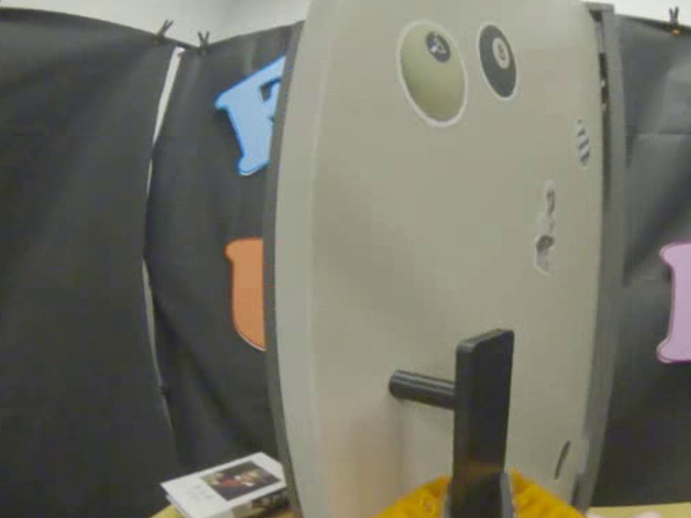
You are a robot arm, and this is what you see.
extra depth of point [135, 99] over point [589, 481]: 82.3 cm
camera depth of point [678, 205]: 78.3 cm
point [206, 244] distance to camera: 117.2 cm
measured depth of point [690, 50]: 76.8 cm
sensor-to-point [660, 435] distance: 77.1 cm
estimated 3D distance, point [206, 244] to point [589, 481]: 107.3 cm
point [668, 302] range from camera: 78.5 cm
